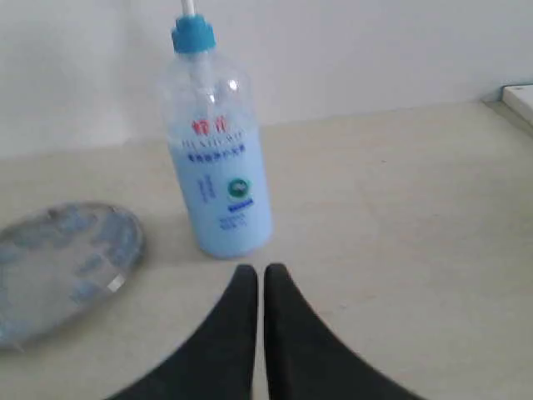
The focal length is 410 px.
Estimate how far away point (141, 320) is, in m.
0.374
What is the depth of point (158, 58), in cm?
63.9
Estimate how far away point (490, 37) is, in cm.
63.0
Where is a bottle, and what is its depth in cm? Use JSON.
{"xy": [218, 171], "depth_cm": 36.2}
